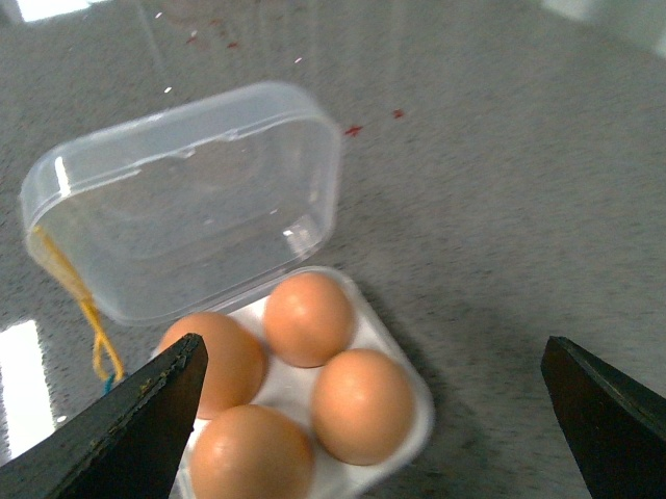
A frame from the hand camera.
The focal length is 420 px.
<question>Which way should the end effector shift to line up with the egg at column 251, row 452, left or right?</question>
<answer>left</answer>
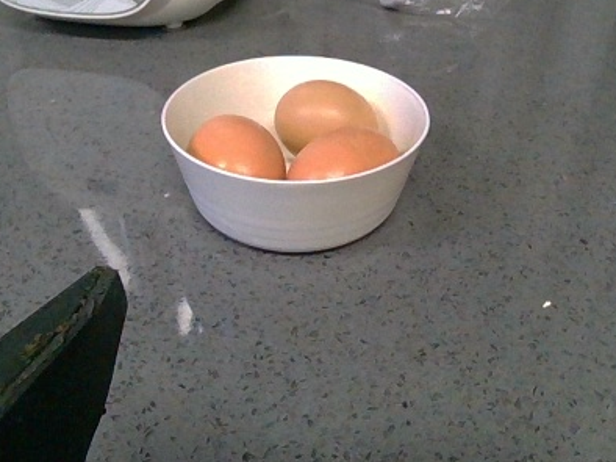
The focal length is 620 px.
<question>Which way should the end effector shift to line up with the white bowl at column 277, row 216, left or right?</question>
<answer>left</answer>
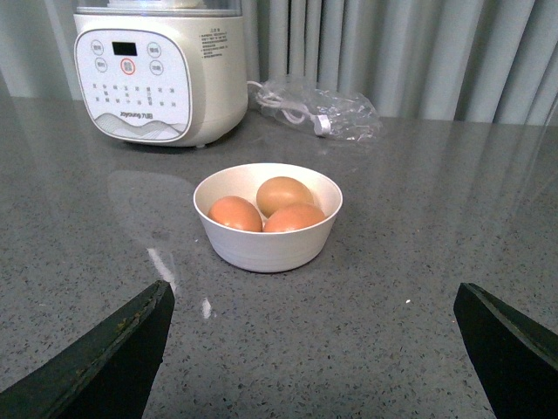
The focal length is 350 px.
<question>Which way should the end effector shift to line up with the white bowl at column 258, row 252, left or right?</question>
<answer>left</answer>
